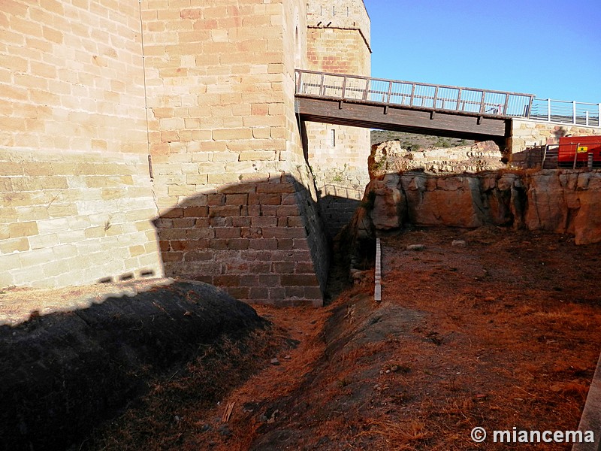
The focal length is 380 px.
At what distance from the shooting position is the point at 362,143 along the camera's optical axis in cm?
2070

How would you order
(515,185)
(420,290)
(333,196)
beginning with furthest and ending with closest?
1. (333,196)
2. (515,185)
3. (420,290)

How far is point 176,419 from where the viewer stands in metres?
4.36

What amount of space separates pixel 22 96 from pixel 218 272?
5357 millimetres

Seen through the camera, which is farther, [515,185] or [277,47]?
[515,185]

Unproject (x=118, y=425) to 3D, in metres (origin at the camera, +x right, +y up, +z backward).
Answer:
(-1.85, -2.03, -3.89)

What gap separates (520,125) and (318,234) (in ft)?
28.6

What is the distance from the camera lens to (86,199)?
26.8 ft

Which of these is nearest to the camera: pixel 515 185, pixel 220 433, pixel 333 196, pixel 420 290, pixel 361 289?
pixel 220 433

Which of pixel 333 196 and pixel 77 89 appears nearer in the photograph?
pixel 77 89

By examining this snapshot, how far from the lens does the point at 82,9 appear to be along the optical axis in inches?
321

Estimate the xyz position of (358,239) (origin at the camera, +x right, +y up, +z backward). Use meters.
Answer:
(1.92, -0.46, -12.65)

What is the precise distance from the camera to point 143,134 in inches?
380

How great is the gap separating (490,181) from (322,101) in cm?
647

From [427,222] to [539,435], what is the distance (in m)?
10.1

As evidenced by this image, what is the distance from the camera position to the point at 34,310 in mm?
4188

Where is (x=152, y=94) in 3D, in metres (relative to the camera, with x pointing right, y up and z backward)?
(-3.73, 3.29, -9.62)

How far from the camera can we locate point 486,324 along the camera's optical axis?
538cm

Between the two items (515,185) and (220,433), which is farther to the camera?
(515,185)

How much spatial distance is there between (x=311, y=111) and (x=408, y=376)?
38.9 ft

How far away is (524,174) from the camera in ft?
37.9

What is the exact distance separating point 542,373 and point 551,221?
8.24 m

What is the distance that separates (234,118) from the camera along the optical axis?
9453mm
